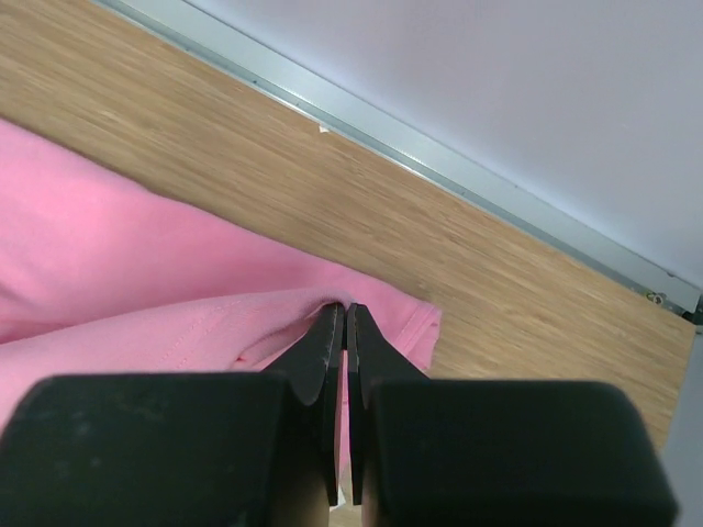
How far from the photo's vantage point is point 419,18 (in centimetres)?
21.6

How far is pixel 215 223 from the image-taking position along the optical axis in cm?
25.6

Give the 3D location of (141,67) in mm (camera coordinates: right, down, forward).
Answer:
(-128, -118, 257)

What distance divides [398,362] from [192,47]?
0.867 ft

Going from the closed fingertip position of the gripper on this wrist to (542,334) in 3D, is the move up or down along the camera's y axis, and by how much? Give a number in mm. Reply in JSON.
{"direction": "down", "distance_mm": 33}

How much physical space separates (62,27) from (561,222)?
36.0cm

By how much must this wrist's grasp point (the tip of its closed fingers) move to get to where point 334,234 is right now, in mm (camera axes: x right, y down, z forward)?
(-9, -36, 127)

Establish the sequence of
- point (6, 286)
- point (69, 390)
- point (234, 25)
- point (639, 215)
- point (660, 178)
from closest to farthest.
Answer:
1. point (69, 390)
2. point (6, 286)
3. point (660, 178)
4. point (234, 25)
5. point (639, 215)

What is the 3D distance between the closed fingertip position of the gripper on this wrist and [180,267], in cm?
14.2

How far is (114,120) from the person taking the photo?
0.251m

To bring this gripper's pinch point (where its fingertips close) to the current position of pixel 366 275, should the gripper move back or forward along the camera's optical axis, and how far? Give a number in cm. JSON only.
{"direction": "forward", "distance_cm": 12.3}

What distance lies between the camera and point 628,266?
348 millimetres

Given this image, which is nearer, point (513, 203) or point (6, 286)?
point (6, 286)

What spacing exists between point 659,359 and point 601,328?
0.194ft

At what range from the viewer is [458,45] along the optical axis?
0.222 meters

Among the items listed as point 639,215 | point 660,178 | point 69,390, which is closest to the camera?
point 69,390

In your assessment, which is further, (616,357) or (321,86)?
(616,357)

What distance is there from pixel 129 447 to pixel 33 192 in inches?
10.47

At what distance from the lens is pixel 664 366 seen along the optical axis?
331 millimetres

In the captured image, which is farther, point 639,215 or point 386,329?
point 639,215

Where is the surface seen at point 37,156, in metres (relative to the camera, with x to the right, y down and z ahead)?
(-0.176, -0.059, 0.237)

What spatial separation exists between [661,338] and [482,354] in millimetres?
157

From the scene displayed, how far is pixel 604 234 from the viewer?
0.344m

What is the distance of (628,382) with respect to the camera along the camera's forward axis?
1.055ft

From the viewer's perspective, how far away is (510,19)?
0.639ft

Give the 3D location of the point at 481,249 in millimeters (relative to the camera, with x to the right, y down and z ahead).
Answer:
(90, -9, 301)

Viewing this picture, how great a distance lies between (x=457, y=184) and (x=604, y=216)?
0.119 m
